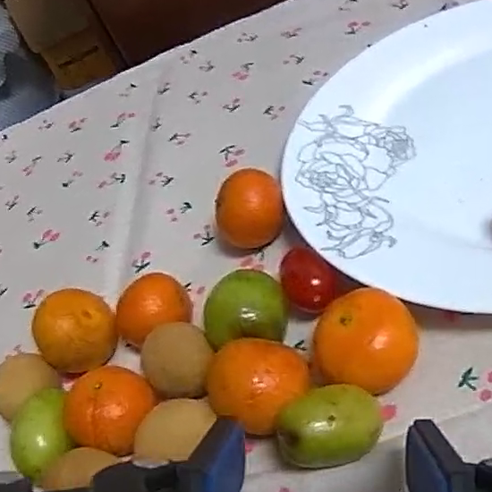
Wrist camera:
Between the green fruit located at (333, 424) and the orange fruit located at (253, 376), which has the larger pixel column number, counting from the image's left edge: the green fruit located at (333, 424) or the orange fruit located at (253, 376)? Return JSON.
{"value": "the green fruit"}
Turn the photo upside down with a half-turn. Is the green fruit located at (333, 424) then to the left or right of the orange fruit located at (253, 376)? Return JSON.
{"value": "left"}
